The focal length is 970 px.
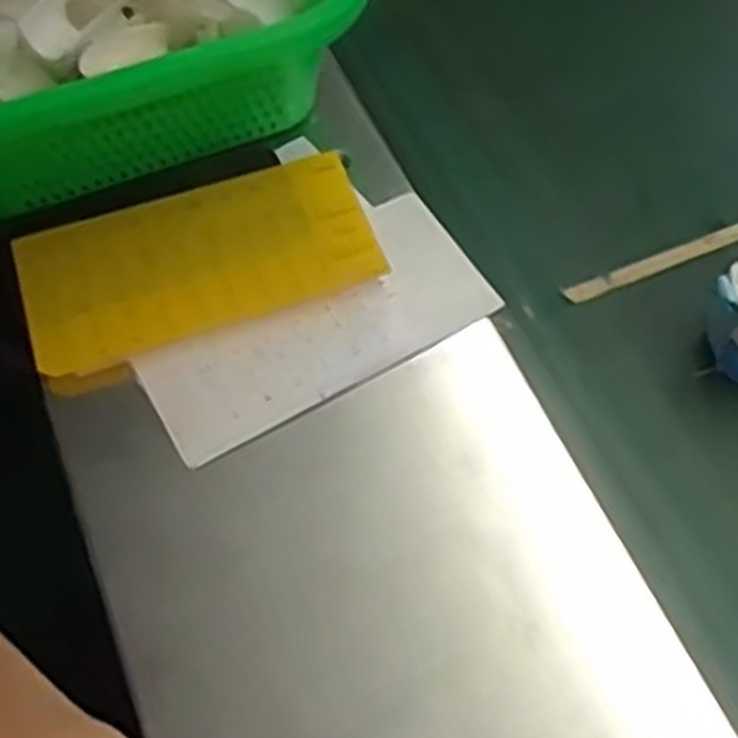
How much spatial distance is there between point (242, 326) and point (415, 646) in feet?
0.623

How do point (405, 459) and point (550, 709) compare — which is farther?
point (405, 459)

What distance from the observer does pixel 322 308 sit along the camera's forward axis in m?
0.539

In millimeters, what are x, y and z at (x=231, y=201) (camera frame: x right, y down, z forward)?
(-81, -99, 568)

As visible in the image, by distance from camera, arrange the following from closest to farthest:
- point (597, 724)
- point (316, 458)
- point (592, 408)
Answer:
point (597, 724) < point (316, 458) < point (592, 408)

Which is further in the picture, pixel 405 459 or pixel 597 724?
pixel 405 459

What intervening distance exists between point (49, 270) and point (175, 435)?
0.121 meters

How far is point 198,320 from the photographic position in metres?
0.534

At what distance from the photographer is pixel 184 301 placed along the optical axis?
1.760 feet

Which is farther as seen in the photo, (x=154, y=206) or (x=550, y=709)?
(x=154, y=206)

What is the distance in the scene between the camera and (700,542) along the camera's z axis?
53.0 centimetres

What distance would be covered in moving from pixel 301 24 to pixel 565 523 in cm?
28.8

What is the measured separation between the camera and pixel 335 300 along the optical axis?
0.542 m

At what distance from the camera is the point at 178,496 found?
19.41 inches

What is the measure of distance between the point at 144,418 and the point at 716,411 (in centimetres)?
31.4

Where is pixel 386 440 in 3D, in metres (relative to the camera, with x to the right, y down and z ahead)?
(0.010, 0.036, 0.507)

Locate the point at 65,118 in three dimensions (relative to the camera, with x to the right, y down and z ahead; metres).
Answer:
(-0.150, -0.124, 0.476)

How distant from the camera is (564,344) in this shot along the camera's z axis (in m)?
0.570

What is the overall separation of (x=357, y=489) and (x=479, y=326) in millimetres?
115

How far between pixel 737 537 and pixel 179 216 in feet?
1.180

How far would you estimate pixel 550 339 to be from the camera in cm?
57.0

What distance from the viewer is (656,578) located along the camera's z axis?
529 millimetres

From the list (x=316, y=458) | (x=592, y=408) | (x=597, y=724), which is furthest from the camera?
(x=592, y=408)
